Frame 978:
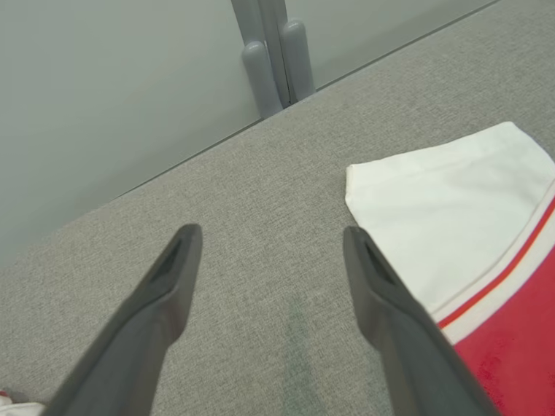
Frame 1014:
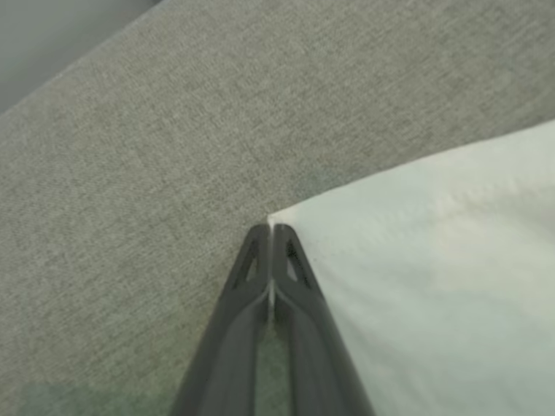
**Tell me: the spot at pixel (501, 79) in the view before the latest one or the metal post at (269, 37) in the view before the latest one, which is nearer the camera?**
Going with the spot at pixel (501, 79) in the view before the latest one.

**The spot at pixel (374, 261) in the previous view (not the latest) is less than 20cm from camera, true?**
Yes

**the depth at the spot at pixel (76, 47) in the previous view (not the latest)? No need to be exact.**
Roughly 42cm.

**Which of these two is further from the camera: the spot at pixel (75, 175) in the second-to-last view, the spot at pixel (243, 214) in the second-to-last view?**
The spot at pixel (75, 175) in the second-to-last view is more distant.

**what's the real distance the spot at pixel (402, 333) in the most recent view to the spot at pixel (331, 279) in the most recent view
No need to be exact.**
About 2cm.

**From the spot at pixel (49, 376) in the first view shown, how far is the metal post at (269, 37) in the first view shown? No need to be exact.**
Around 51cm.

